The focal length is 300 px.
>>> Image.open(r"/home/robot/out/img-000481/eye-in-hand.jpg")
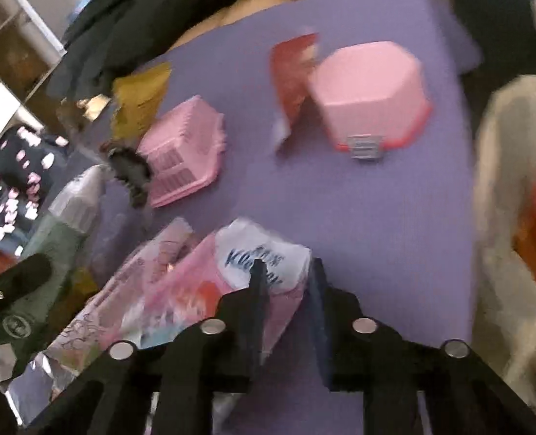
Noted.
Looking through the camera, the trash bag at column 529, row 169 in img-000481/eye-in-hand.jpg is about 15.8 centimetres away.
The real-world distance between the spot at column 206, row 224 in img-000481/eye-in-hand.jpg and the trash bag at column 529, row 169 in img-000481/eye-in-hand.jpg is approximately 23.4 centimetres.
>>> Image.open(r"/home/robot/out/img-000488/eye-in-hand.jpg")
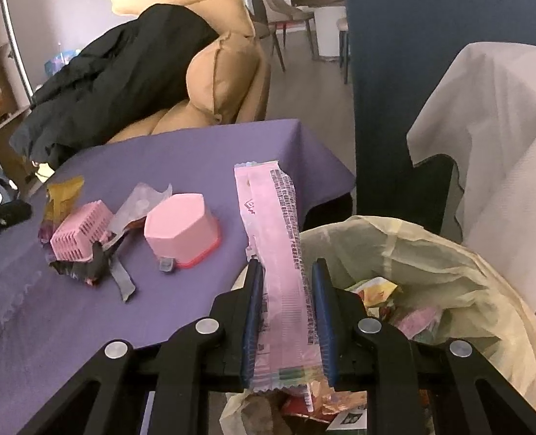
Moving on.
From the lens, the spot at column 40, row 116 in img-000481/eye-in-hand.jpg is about 137.3 centimetres away.
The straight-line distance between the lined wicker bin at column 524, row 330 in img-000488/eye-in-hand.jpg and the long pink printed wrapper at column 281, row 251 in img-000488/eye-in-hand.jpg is 18.7 centimetres.
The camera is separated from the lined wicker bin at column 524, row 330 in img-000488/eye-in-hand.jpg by 14.2 centimetres.
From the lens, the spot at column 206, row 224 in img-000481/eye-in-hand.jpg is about 18.3 centimetres away.
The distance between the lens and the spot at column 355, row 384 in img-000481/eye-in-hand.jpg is 6.8 centimetres.
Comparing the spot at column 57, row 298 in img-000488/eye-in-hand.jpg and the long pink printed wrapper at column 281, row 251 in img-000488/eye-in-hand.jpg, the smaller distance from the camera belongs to the long pink printed wrapper at column 281, row 251 in img-000488/eye-in-hand.jpg.
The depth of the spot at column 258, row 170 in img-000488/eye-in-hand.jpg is 14.7 centimetres.
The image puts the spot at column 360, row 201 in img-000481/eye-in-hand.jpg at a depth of 14.2 centimetres.
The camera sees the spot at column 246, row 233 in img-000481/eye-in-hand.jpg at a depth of 14.0 centimetres.
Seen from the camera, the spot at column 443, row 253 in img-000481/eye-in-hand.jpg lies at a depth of 11.1 centimetres.
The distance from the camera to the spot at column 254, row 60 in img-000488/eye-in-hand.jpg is 61.7 centimetres.
